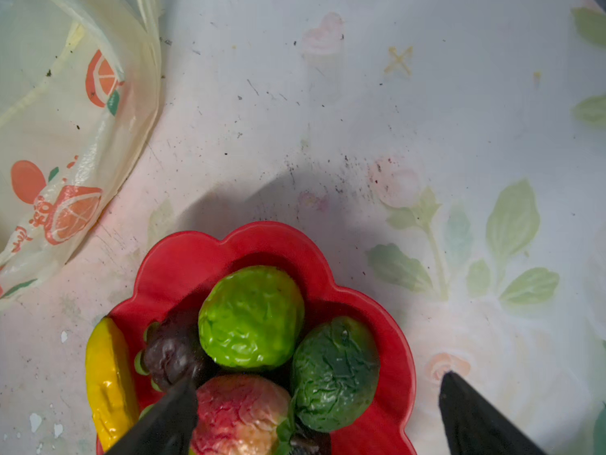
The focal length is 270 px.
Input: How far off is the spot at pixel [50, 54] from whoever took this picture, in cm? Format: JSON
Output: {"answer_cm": 33.0}
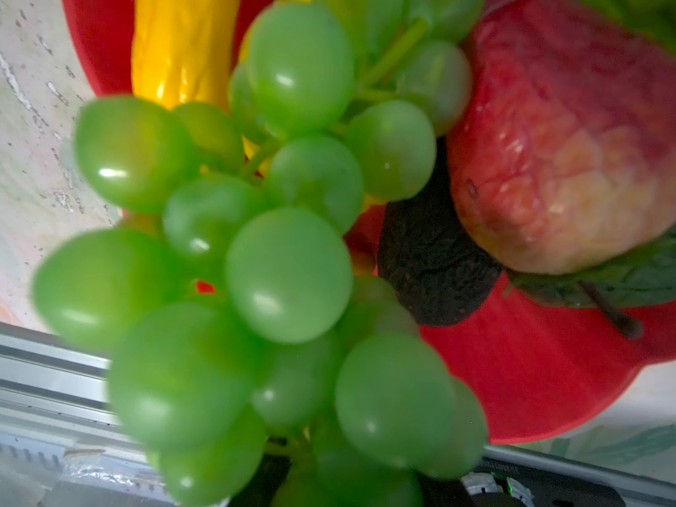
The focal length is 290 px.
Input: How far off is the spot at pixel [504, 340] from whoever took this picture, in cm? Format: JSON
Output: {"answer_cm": 15.0}
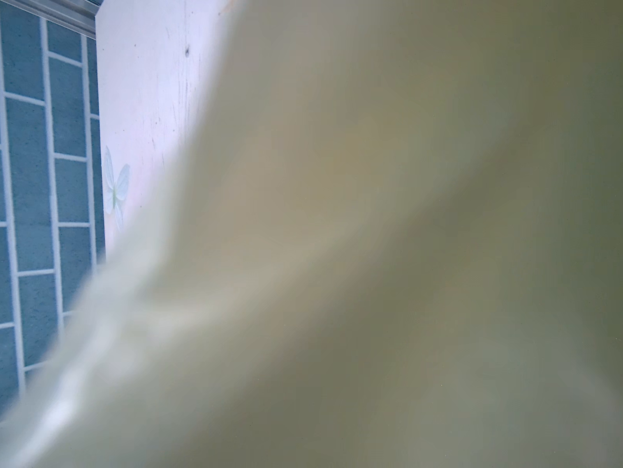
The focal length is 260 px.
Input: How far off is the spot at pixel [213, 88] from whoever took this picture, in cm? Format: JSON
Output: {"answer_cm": 18.5}
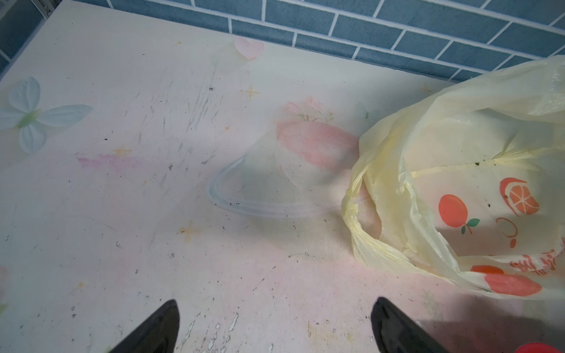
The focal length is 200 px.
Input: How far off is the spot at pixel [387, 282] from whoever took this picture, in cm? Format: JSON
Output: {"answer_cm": 24.0}
